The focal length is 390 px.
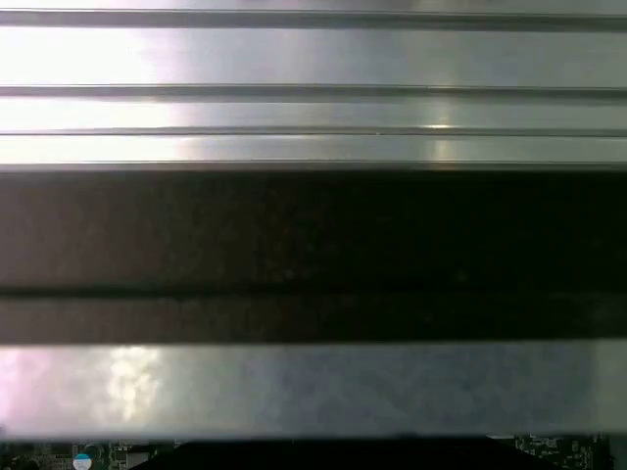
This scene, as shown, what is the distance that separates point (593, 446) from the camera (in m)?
0.18
